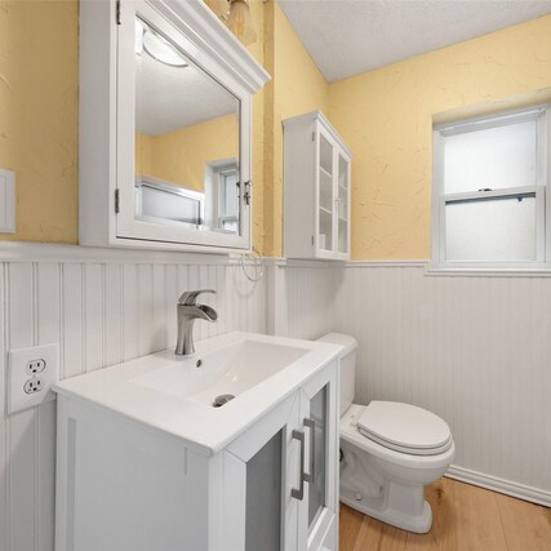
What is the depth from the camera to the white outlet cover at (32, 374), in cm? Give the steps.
Edges: (32, 346), (32, 408)
Physical size parallel to the image plane ≈ 12.3 cm
Size in the image = 408 - 346 = 62 px
Focal length ≈ 300 px
Distance = focal length * physical size / size in the image = 300 * 12.3 / 62 = 59.5 cm
